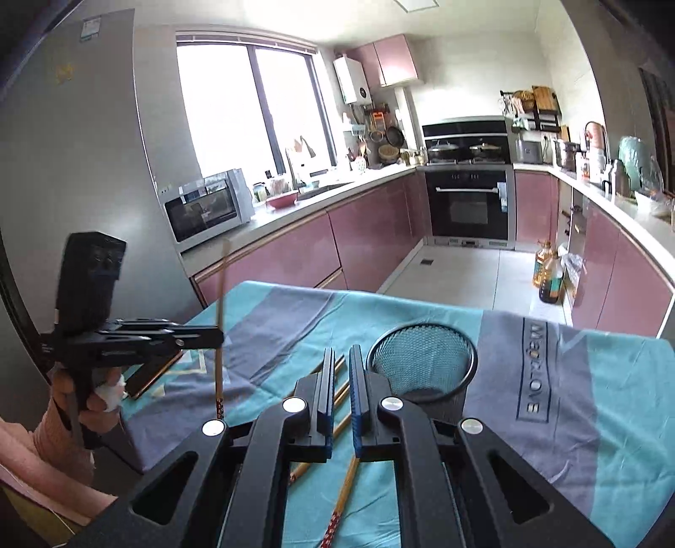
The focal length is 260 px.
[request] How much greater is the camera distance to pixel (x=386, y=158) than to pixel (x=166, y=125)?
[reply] 154.6cm
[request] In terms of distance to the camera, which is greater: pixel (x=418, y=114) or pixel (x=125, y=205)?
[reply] pixel (x=418, y=114)
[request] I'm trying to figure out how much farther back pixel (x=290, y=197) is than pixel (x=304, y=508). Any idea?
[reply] 102.0cm
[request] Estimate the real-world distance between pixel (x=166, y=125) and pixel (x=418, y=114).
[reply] 237.1cm
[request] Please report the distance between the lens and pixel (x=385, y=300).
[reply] 40.6cm
